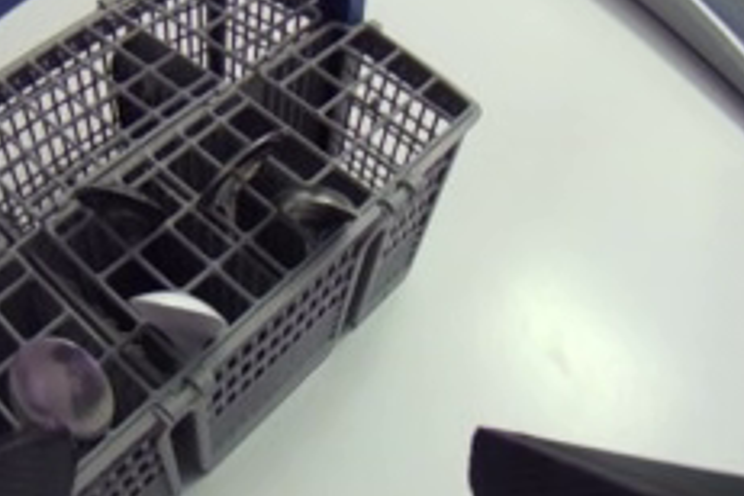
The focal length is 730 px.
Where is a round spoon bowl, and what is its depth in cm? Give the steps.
Location: (62, 391)
Edge pixels: (11, 373), (111, 398)
Size in pixels = √((111 - 11)² + (398 - 373)²) = 103 px
Actual size ≈ 2.7 cm
Depth = focal length × actual size / size in pixels = 730 × 2.7 / 103 = 19.1 cm
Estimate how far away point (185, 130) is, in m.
0.254
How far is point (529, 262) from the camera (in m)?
0.376
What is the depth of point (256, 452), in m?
0.315
